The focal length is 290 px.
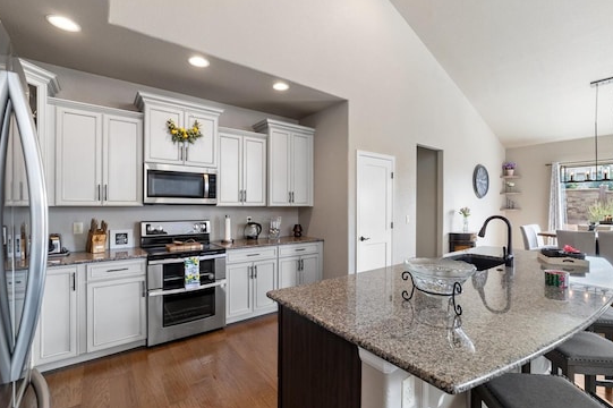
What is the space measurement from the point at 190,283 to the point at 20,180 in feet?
7.42

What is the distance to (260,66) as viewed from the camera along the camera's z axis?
288 cm

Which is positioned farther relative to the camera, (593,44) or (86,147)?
(593,44)

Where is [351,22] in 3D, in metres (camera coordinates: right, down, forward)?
(0.56, -2.24, 3.68)

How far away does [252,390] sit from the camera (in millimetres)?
2103

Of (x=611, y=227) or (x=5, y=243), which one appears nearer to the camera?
(x=5, y=243)

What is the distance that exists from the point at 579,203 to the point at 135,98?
7917mm

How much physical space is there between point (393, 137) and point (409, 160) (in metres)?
0.50

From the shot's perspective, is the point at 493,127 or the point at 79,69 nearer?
the point at 79,69

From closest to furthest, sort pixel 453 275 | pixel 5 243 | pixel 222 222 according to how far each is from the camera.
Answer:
pixel 5 243
pixel 453 275
pixel 222 222

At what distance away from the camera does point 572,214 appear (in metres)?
5.98

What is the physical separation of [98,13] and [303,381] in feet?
8.92

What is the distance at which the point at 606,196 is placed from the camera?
553 centimetres

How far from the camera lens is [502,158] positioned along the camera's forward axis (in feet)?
22.2

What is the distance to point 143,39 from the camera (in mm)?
2366

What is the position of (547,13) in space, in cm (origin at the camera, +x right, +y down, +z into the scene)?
(290, -229, 356)

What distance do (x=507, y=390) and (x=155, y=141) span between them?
3188 mm

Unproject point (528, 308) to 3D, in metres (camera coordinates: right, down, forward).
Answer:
(0.91, 0.43, 1.18)

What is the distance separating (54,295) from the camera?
88.8 inches

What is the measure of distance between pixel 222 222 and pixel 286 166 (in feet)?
3.60

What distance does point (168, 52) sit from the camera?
2.56m

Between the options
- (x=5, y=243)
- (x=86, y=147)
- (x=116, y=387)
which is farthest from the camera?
(x=86, y=147)

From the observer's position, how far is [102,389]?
2105 millimetres
